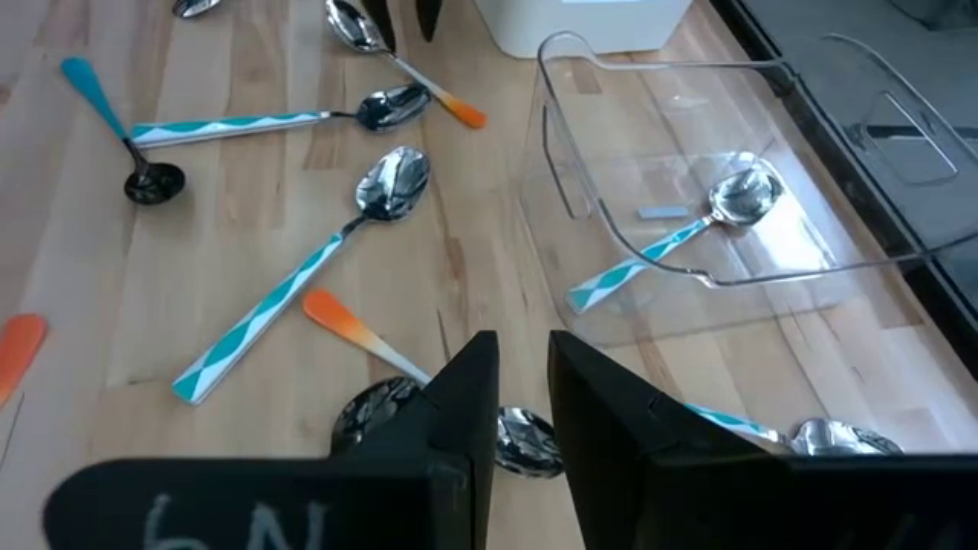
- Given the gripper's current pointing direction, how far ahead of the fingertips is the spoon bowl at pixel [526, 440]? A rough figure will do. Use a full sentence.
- Moving straight along its axis, the tool tip reaches the level of the spoon bowl at pixel [526, 440] after 11 centimeters.
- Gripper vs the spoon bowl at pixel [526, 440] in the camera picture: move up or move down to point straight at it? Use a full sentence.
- To point straight at the spoon bowl at pixel [526, 440], the robot's hand shifts in its camera picture down.
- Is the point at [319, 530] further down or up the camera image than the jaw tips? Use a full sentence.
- The point at [319, 530] is further down in the camera image.
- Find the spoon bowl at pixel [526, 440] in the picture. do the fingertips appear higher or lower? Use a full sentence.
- The fingertips are higher in the picture.
